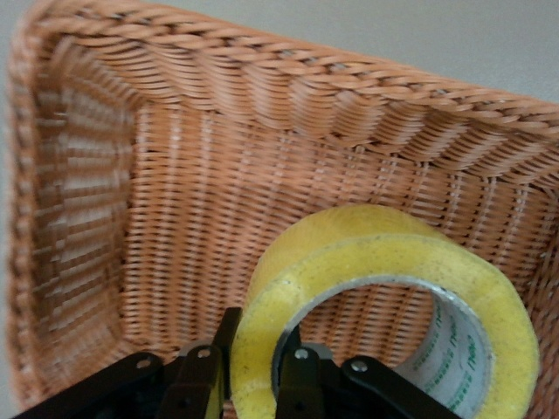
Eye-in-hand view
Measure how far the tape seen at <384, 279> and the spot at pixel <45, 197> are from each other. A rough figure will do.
173 mm
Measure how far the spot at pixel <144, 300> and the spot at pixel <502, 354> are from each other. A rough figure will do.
217 mm
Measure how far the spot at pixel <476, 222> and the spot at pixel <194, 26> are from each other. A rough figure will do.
202 mm
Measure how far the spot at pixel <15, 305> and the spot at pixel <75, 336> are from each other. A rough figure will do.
49 mm
